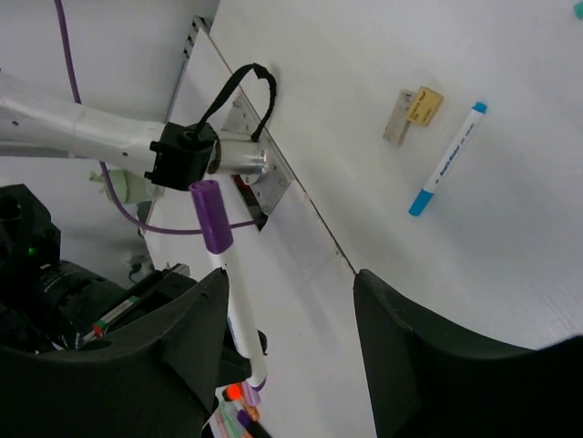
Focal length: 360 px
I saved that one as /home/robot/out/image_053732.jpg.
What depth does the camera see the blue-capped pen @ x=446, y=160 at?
13.4 inches, roughly.

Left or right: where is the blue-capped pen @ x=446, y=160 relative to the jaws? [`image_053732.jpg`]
Right, that's it.

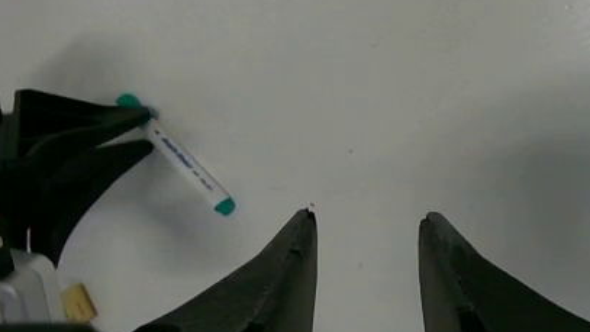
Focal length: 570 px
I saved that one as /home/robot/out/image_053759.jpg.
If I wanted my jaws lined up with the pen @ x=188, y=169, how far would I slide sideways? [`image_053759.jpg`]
Close to 5.0 inches left.

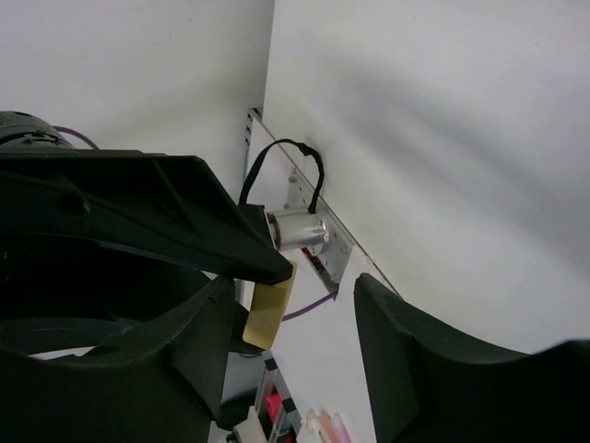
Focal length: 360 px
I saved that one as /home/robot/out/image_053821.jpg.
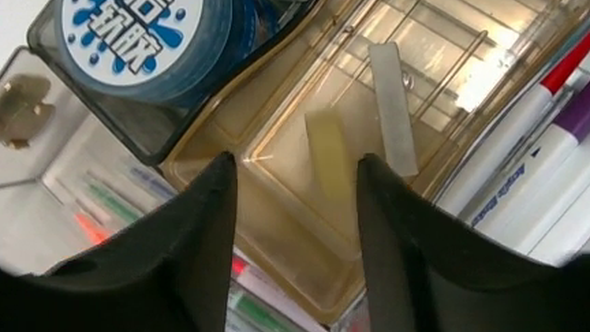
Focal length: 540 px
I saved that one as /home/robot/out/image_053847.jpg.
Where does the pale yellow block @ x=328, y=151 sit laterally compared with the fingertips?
I'd say 0.5 inches right.

